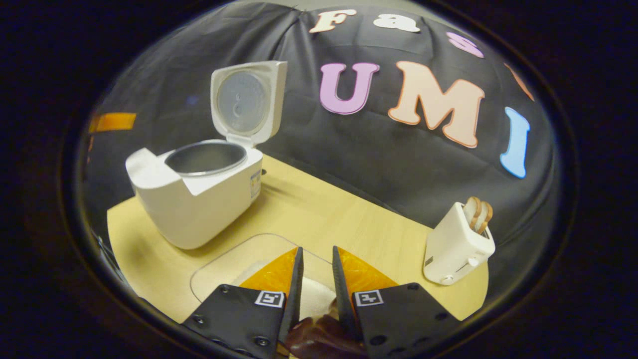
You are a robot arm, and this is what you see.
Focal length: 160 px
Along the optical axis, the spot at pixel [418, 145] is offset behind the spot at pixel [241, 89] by 7.6 in.
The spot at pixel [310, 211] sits 17.4 in from the camera.
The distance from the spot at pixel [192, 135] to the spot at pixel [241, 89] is 26.7 in.
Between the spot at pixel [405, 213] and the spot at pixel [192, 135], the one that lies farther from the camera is the spot at pixel [192, 135].
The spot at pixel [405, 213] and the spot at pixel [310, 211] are 16.1 in apart.
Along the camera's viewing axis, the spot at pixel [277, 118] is 13.6 in out.
